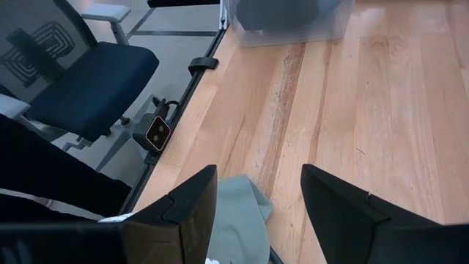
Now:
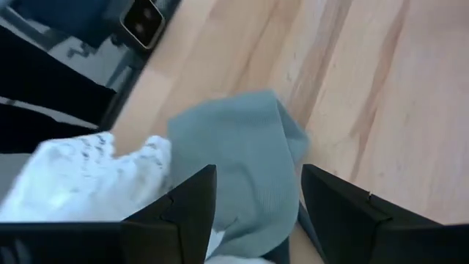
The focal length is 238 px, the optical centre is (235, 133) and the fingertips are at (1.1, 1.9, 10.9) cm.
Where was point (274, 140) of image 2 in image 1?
[250, 207]
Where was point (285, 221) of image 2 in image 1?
[262, 260]
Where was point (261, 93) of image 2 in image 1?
[240, 176]
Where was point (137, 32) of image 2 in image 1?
[154, 141]
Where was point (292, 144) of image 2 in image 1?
[262, 209]
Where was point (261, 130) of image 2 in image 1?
[241, 201]
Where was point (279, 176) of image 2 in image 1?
[256, 230]
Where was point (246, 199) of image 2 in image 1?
[236, 247]
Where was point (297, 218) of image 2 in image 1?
[269, 258]
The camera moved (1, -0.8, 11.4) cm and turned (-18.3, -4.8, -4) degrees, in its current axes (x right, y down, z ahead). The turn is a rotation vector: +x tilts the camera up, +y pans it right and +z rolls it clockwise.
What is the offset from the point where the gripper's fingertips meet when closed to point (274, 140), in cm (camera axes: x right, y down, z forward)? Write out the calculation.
Match in image 1: (250, 207)
Lens distortion: small
Without the rotation = (250, 207) rotated by (18.3, 4.8, 4) degrees = (267, 131)
Parallax in y = 131 − 140 = -9 px, too small to triangulate
Estimated depth ≈ 18.0 cm
Right of the camera = (x − centre x) × depth / focal length = (274 − 235) × 18.0 / 238 = 2.9 cm
Down from the camera = (y − centre y) × depth / focal length = (140 − 133) × 18.0 / 238 = 0.5 cm
Offset = (right, down, depth) − fingertips = (2.9, 0.5, 18.0) − (1.1, 1.9, 10.9) = (1.8, -1.4, 7.1) cm
Between the fingers? no
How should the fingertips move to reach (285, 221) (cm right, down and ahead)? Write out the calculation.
Match in image 1: (262, 260)
Lens distortion: small
Without the rotation = (262, 260) rotated by (18.3, 4.8, 4) degrees = (273, 177)
Parallax in y = 177 − 221 = -44 px
Pixels from centre = 177 − 133 = 44 px
Depth = (focal length × move down − pixels from centre × move ahead) / parallax = (238 × (-0.8) − 44 × 11.4) / (-44) = (-190.4 − 501.6) / (-44) = -692 / (-44) = 15.7 cm
Right of the camera = (x − centre x) × depth / focal length = (285 − 235) × 15.7 / 238 = 3.3 cm
Down from the camera = (y − centre y) × depth / focal length = (221 − 133) × 15.7 / 238 = 5.8 cm
Offset = (right, down, depth) − fingertips = (3.3, 5.8, 15.7) − (1.1, 1.9, 10.9) = (2.2, 3.9, 4.8) cm
Between the fingers? no
